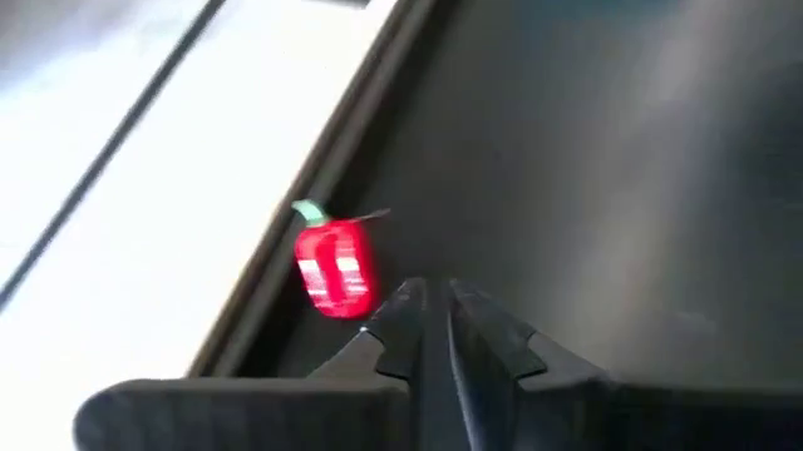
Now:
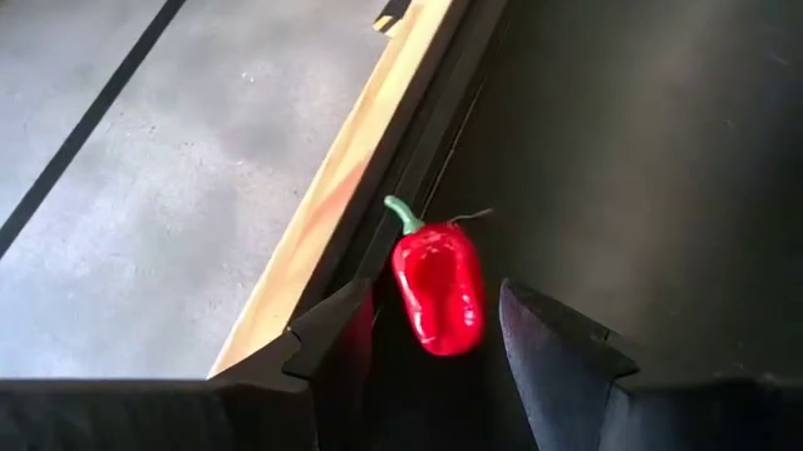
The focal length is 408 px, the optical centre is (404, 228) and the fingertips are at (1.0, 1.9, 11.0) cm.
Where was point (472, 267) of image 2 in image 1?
[365, 252]
